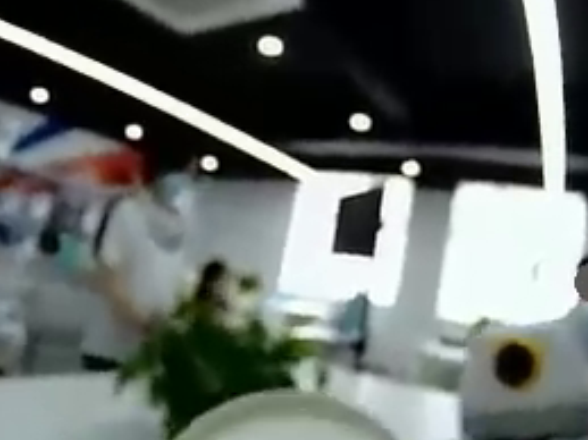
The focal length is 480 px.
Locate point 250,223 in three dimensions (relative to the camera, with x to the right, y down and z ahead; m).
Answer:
(-0.623, 0.048, 7.048)

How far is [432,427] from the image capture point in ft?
4.226

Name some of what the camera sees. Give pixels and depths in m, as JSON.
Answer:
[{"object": "leafy potted plant", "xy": [212, 364], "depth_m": 0.727}]

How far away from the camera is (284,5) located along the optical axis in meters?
2.358

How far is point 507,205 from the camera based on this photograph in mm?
5449

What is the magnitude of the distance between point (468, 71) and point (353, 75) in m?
1.028

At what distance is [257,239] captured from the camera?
6952 mm

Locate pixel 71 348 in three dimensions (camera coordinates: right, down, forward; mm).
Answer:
(-1129, 637, 2216)

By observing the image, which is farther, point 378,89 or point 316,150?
point 316,150

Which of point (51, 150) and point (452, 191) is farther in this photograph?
point (452, 191)

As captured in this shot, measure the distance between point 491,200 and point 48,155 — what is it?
5.358 m

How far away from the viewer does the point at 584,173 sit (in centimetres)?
501.3

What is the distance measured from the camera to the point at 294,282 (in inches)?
257.82

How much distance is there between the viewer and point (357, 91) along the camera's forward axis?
4450 mm

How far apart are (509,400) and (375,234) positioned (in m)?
1.890

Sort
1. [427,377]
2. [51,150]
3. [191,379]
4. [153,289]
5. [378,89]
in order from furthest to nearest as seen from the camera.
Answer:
[51,150] → [378,89] → [427,377] → [153,289] → [191,379]

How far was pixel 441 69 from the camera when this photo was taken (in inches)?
143.95

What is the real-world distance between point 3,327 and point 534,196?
5.482 metres
